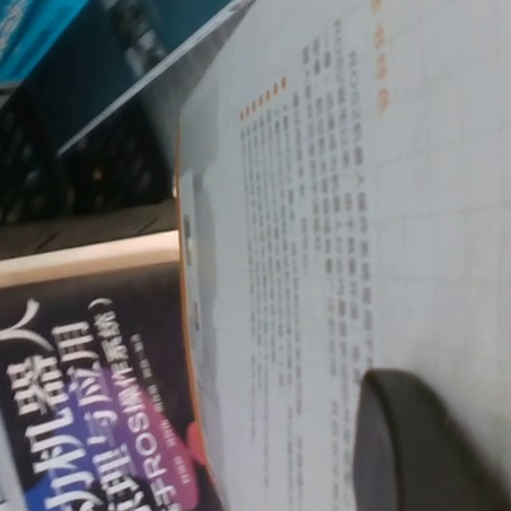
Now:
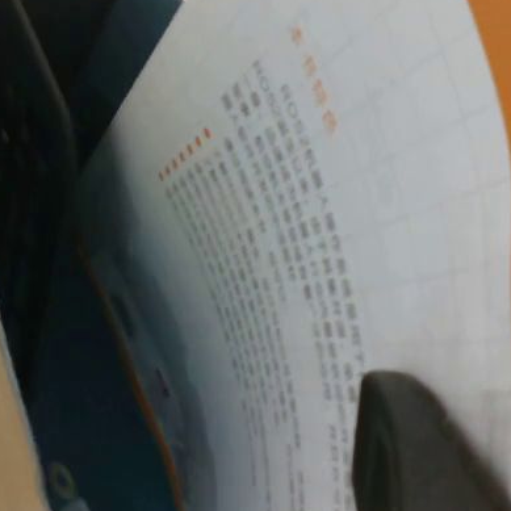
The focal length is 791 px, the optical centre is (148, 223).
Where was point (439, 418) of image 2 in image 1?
on the gripper
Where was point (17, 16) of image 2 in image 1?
out of view
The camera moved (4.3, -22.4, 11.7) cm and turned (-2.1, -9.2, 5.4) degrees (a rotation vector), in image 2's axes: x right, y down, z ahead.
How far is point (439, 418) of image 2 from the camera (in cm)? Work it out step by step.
Same point in image 1: it moves with the camera, so can't triangulate
Estimated depth: about 9.7 cm
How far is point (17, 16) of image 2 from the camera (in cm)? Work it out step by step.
Same point in image 1: out of view, so can't triangulate
Estimated depth: about 22.1 cm
